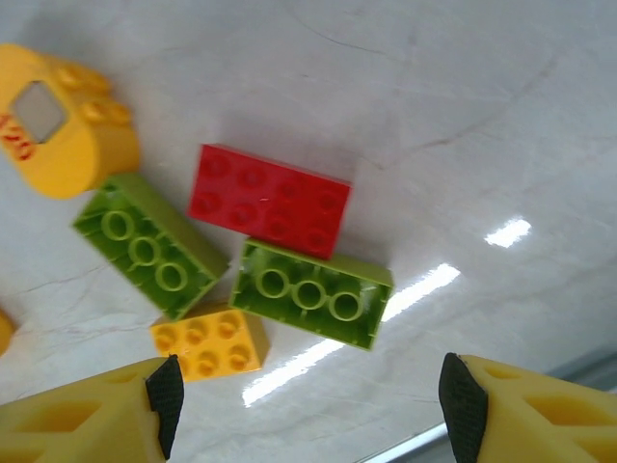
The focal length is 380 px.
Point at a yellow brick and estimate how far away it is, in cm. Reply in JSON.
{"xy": [207, 344], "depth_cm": 17.4}
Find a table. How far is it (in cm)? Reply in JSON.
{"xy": [434, 116], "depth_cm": 15.4}
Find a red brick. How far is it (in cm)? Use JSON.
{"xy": [269, 201], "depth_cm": 15.4}
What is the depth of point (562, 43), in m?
0.142
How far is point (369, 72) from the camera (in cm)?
15.4
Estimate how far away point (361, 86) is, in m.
0.156
